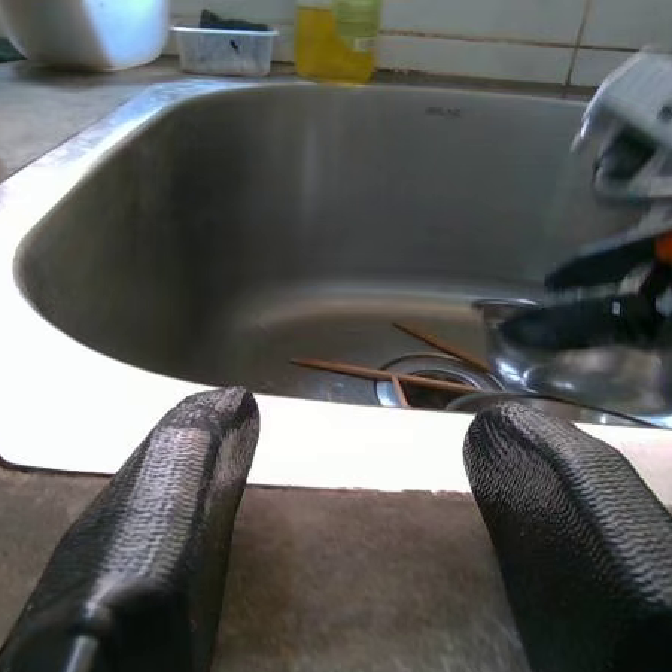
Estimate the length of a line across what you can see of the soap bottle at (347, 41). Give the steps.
True size ≈ 6.5 cm
Opposite edges: (295, 41), (376, 41)
Apparent size = 376 - 295 = 81 px
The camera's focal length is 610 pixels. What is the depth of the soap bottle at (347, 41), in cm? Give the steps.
Distance from the camera = focal length * true size / apparent size = 610 * 6.5 / 81 = 49.0 cm
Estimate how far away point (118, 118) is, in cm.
34.9
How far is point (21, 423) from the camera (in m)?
0.115
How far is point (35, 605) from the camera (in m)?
0.060
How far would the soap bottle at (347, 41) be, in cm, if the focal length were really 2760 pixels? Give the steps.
Distance from the camera = focal length * true size / apparent size = 2760 * 6.5 / 81 = 221.5 cm
